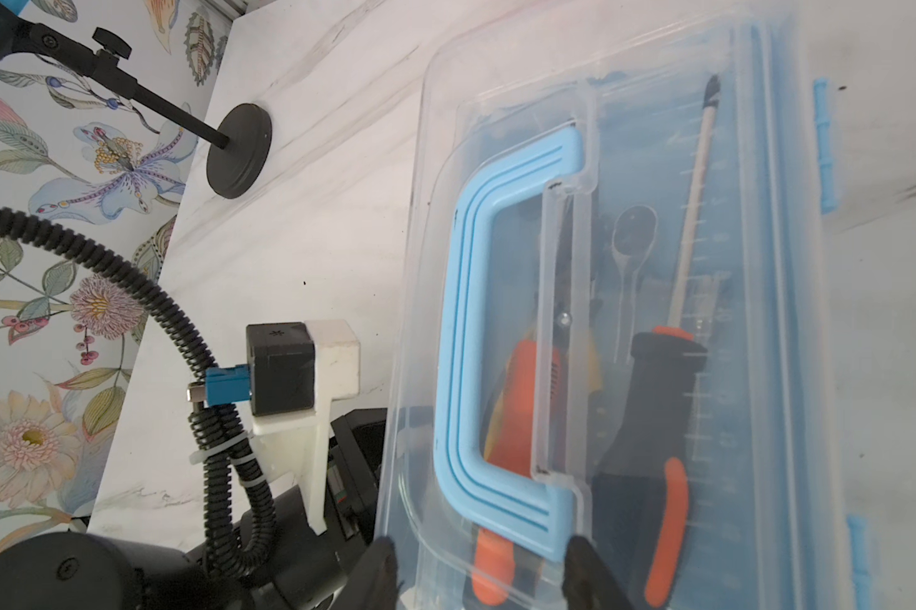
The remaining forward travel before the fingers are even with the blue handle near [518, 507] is 3 centimeters.
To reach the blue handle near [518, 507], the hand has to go right.
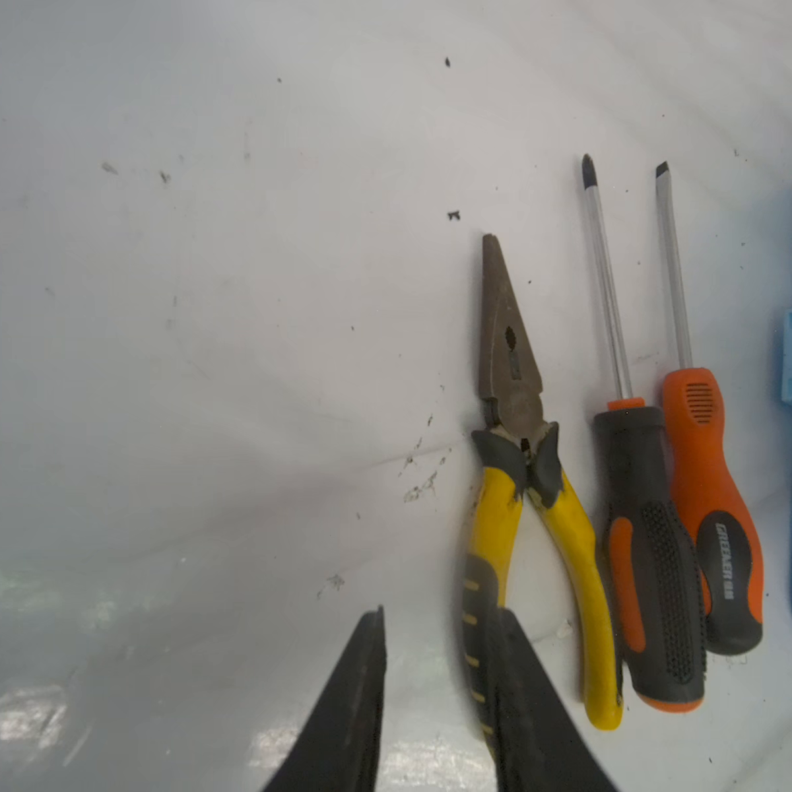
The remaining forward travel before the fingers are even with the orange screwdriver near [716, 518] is 6 centimeters.
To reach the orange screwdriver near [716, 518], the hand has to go right.
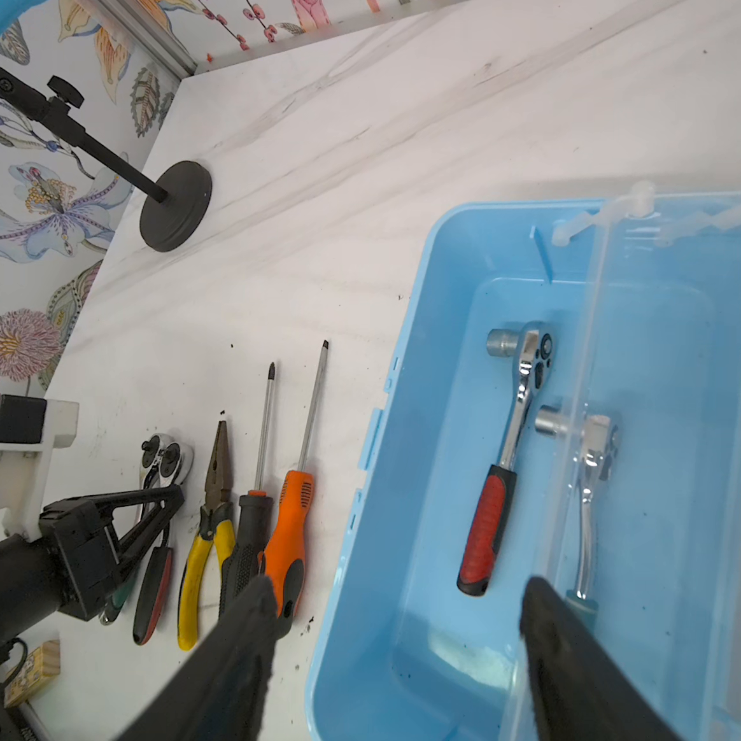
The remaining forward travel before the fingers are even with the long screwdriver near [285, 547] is 15 centimeters.
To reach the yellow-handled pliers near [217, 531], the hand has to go left.
